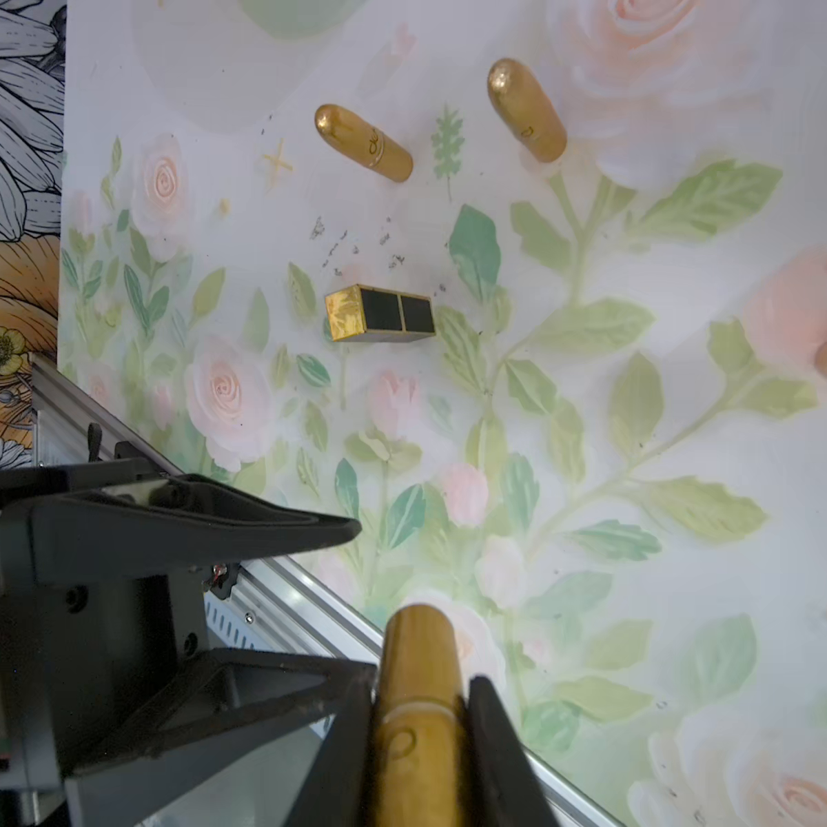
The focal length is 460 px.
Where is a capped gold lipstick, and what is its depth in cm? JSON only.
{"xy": [417, 645], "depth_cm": 10.3}
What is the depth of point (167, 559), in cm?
12.8
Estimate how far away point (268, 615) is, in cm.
42.3
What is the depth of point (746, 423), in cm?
22.0
